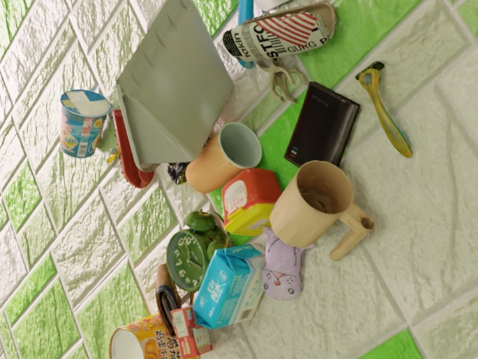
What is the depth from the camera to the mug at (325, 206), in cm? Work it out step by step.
Edges: (290, 181), (367, 236)
Real span parallel to the image plane: about 12.9 cm
Apparent span = sqrt((367 - 290)^2 + (236 - 181)^2) = 95 px
Focal length: about 770 px
Distance = focal length * real span / apparent span = 770 * 12.9 / 95 = 104.6 cm
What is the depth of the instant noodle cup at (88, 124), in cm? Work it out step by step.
Edges: (84, 89), (84, 158)
Real span parallel to the image plane: about 13.2 cm
Apparent span = 158 - 89 = 69 px
Distance = focal length * real span / apparent span = 770 * 13.2 / 69 = 147.3 cm
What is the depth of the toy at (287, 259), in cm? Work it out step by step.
Edges: (272, 228), (270, 298)
Real span parallel to the image plane: about 10.3 cm
Apparent span = sqrt((272 - 270)^2 + (298 - 228)^2) = 70 px
Distance = focal length * real span / apparent span = 770 * 10.3 / 70 = 113.3 cm
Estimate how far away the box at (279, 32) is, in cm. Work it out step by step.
Edges: (224, 46), (336, 19)
Real span parallel to the image plane: about 16.4 cm
Apparent span = sqrt((336 - 224)^2 + (46 - 19)^2) = 115 px
Distance = focal length * real span / apparent span = 770 * 16.4 / 115 = 109.8 cm
